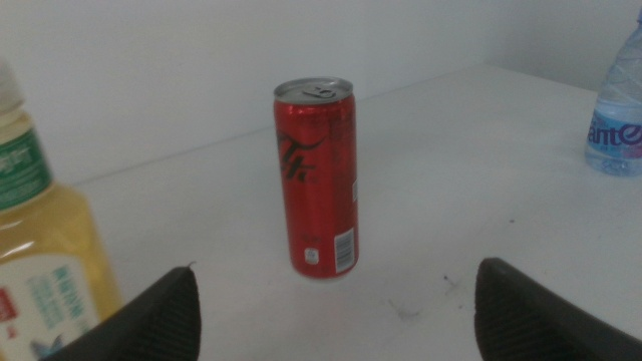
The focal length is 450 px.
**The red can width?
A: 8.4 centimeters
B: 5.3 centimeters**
B: 5.3 centimeters

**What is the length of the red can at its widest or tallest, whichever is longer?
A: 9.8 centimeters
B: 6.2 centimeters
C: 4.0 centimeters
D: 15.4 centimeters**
D: 15.4 centimeters

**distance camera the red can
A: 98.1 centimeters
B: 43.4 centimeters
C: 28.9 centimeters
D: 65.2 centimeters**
C: 28.9 centimeters

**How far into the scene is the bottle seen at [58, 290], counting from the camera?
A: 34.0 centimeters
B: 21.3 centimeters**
B: 21.3 centimeters

